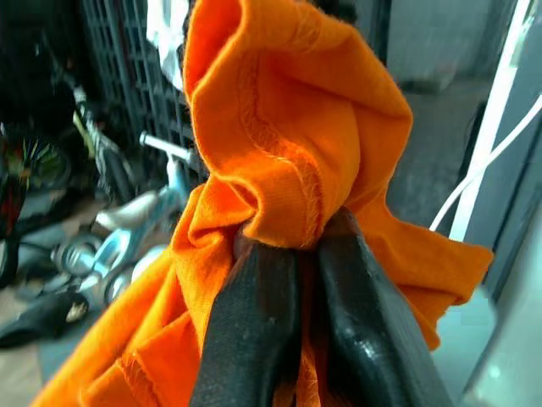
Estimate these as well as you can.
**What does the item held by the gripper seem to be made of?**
It seems to be made of soft, stitched fabric.

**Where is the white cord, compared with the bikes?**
To the right of them

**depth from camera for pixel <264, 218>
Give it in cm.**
6.6 cm

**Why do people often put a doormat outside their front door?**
It lets people wipe dirt and water off their shoes before they come inside.

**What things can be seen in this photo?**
There is a piece of orange cloth, two dark gripper jaws, some small bikes, a dark grid of bars and a white cord.

